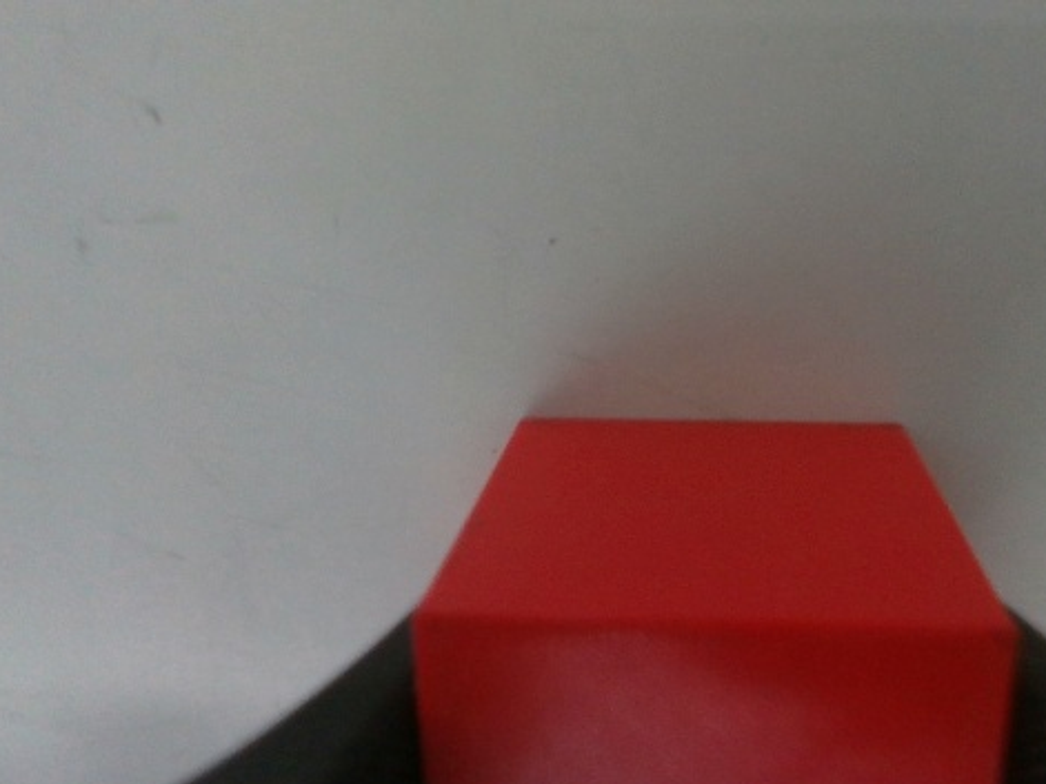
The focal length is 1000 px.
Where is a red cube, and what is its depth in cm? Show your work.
Position in the image: (709, 587)
Edge pixels: (418, 609), (1002, 609)
Span in the image = 1002 - 418 = 584 px
Actual span ~ 5.3 cm
Distance = focal length * actual span / span in the image = 1000 * 5.3 / 584 = 9.1 cm
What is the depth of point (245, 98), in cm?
12.0
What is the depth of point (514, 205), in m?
0.12
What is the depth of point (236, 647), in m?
0.15
